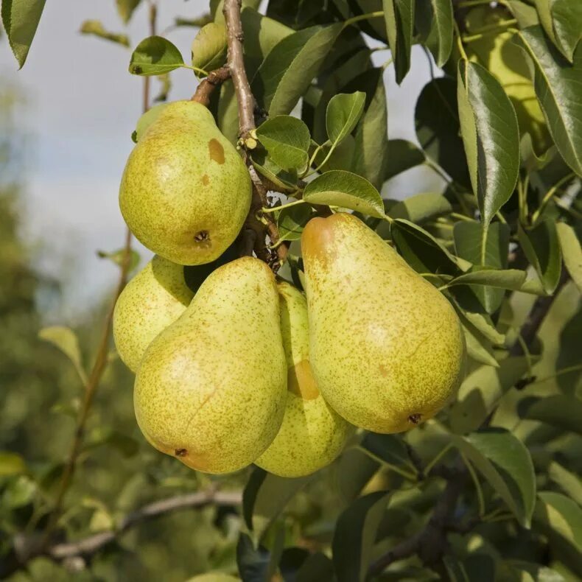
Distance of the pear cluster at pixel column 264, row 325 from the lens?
56.4 cm
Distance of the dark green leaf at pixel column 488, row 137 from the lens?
61.0 cm
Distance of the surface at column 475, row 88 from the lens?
63.4 cm
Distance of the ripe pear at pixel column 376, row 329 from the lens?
53.4 cm
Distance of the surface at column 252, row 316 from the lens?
56.5 cm
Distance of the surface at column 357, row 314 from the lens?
54.3 cm
